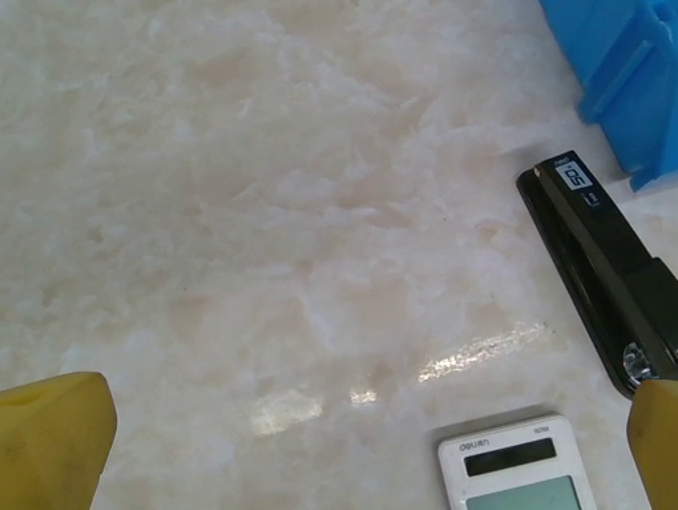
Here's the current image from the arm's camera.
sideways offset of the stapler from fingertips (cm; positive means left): -14.2
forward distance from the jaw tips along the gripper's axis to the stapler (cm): 14.4
